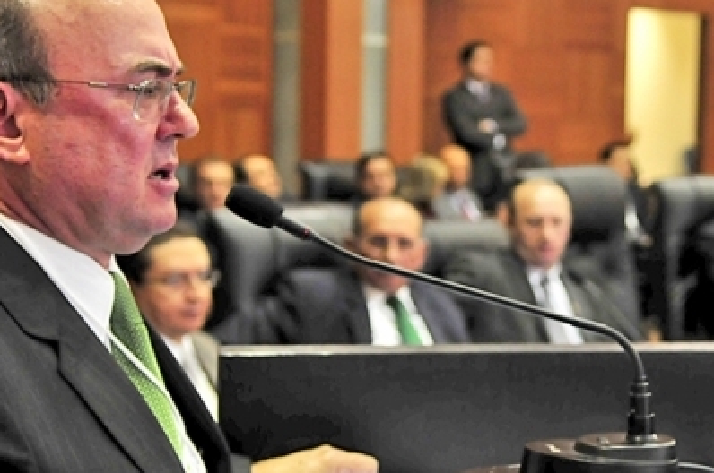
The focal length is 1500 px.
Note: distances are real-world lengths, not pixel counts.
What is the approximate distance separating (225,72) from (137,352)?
7.25 m

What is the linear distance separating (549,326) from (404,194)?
6.71ft

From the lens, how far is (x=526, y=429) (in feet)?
5.11

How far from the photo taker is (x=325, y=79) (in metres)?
8.30

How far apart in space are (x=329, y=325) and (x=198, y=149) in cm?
453

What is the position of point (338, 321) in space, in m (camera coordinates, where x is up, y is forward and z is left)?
(-0.23, 3.99, 0.05)

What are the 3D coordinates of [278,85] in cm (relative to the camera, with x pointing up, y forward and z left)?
(87, 867, 44)

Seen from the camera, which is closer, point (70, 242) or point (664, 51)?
point (70, 242)

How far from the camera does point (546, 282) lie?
4.50 metres

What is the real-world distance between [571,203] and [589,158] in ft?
17.5

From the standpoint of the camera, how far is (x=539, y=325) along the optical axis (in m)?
4.24

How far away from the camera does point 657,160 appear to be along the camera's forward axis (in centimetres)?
1095

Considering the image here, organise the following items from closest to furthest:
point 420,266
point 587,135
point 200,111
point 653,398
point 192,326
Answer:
point 653,398 < point 192,326 < point 420,266 < point 200,111 < point 587,135

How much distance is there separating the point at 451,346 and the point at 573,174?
3.44 metres

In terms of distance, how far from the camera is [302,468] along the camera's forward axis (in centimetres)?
155

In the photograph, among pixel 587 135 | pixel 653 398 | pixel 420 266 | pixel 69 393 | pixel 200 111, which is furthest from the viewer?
pixel 587 135

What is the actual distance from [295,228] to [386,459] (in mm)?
396

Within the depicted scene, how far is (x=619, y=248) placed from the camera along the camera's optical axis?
4995mm

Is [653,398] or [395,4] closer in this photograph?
[653,398]

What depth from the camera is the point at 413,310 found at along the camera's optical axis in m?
4.11

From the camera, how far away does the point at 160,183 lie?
124 centimetres

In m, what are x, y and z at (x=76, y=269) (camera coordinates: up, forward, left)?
(-0.03, 1.21, 0.22)

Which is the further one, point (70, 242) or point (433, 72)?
point (433, 72)
